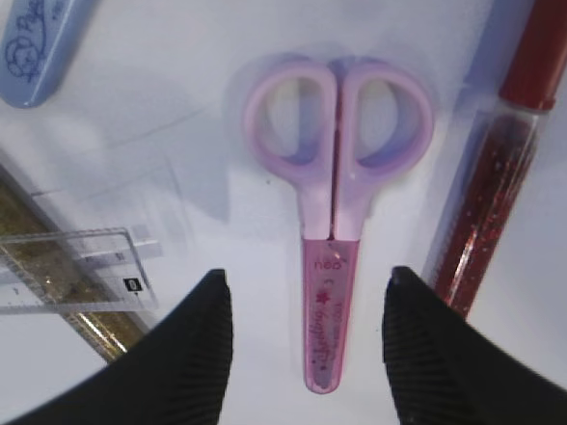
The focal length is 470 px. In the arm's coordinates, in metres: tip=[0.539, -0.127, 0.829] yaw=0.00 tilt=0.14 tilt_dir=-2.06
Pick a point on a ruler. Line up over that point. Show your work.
Ruler: pixel (80, 272)
Spot straight below the gripper: (310, 219)
Offset right in the image ≈ -0.074 m
Offset up in the image ≈ -0.022 m
Image right, in the arm's axes = (cos(yaw), sin(yaw)) = (cos(0.00), sin(0.00)) = (1.000, 0.000)
Image up, in the arm's axes = (-sin(yaw), cos(yaw)) = (0.000, 1.000)
Move = offset right × image right + offset up × image up = -0.074 × (1.000, 0.000) + (-0.022) × (0.000, 1.000) = (-0.074, -0.022) m
Goal = tip + move = (0.539, -0.127) + (-0.074, -0.022) = (0.465, -0.149) m
Distance to move = √((-0.074)² + (-0.022)²) = 0.077 m
Lined up to begin with (within 0.02 m)? 0.077 ≥ 0.02, so no
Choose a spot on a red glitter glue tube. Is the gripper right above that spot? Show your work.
Red glitter glue tube: pixel (527, 90)
Spot straight below the gripper: (310, 219)
Offset right in the image ≈ 0.055 m
Offset up in the image ≈ 0.043 m
Image right, in the arm's axes = (cos(yaw), sin(yaw)) = (cos(0.00), sin(0.00)) = (1.000, 0.000)
Image up, in the arm's axes = (-sin(yaw), cos(yaw)) = (0.000, 1.000)
Move = offset right × image right + offset up × image up = 0.055 × (1.000, 0.000) + 0.043 × (0.000, 1.000) = (0.055, 0.043) m
Goal = tip + move = (0.539, -0.127) + (0.055, 0.043) = (0.594, -0.084) m
Distance to move = √(0.055² + 0.043²) = 0.070 m
Lined up (within 0.02 m)? 0.070 ≥ 0.02, so no
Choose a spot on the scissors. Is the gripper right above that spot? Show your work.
Scissors: pixel (337, 181)
Spot straight below the gripper: (310, 219)
Offset right in the image ≈ 0.008 m
Offset up in the image ≈ 0.013 m
Image right, in the arm's axes = (cos(yaw), sin(yaw)) = (cos(0.00), sin(0.00)) = (1.000, 0.000)
Image up, in the arm's axes = (-sin(yaw), cos(yaw)) = (0.000, 1.000)
Move = offset right × image right + offset up × image up = 0.008 × (1.000, 0.000) + 0.013 × (0.000, 1.000) = (0.008, 0.013) m
Goal = tip + move = (0.539, -0.127) + (0.008, 0.013) = (0.547, -0.114) m
Distance to move = √(0.008² + 0.013²) = 0.015 m
Lined up (within 0.02 m)? 0.015 < 0.02, so yes
